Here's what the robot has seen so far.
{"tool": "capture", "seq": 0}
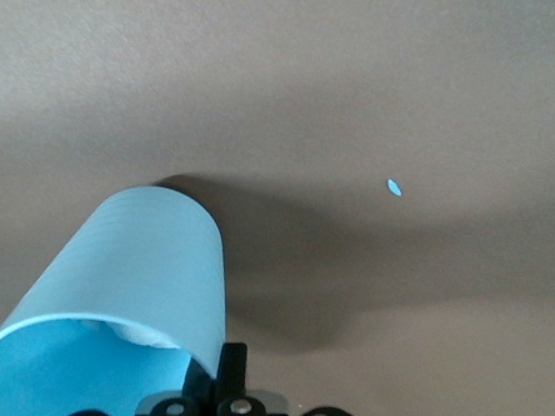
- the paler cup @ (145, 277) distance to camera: 14.5 cm.
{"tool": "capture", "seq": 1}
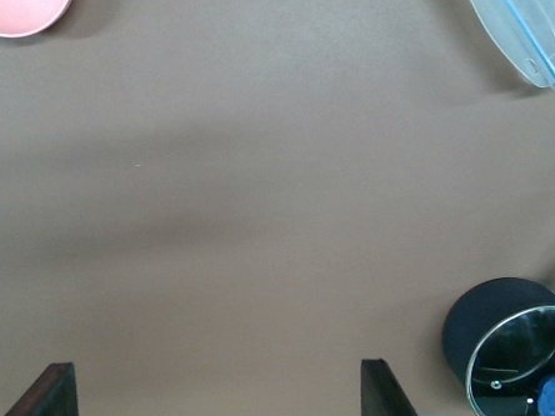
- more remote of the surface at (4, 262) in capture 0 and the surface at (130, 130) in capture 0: The surface at (4, 262) in capture 0.
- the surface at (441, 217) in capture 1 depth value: 59.5 cm.
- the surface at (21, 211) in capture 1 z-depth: 55.9 cm.
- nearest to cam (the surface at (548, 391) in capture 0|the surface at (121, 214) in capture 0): The surface at (121, 214) in capture 0.
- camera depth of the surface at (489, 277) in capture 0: 19.8 cm.
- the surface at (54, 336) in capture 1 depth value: 60.6 cm.
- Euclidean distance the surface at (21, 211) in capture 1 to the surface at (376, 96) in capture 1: 43.6 cm.
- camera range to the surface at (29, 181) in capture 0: 21.8 cm.
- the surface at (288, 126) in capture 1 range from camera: 55.2 cm.
